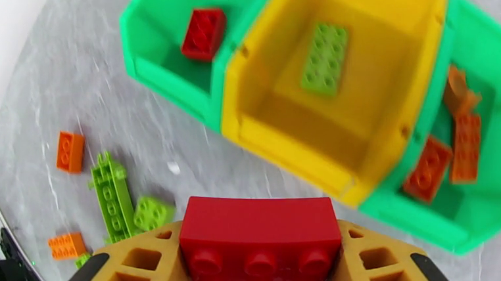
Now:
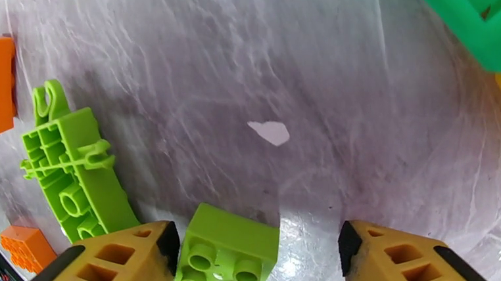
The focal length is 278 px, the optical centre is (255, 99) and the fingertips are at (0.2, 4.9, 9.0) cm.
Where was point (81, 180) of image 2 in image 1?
[115, 184]
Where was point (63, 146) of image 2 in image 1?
[110, 171]
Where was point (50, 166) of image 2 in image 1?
[103, 180]
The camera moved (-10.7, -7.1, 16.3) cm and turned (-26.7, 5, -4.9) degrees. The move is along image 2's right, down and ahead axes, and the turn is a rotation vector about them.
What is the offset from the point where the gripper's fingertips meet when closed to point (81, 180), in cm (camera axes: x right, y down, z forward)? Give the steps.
In image 1: (115, 184)
Lens distortion: too large to triangulate
Depth ≈ 7.5 cm
Right of the camera ≈ -5.8 cm
Down from the camera ≈ 2.7 cm
From the fingertips = (right, down, depth) - fingertips = (-5.8, 2.7, 7.5) - (0.2, 4.9, 9.0) = (-6.0, -2.2, -1.5) cm
Between the fingers? no
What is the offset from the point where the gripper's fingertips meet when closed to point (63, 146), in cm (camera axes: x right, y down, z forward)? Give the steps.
In image 1: (110, 171)
Lens distortion: too large to triangulate
Depth ≈ 8.2 cm
Right of the camera ≈ -7.2 cm
Down from the camera ≈ 1.8 cm
From the fingertips = (right, down, depth) - fingertips = (-7.2, 1.8, 8.2) - (0.2, 4.9, 9.0) = (-7.4, -3.1, -0.8) cm
Between the fingers? no
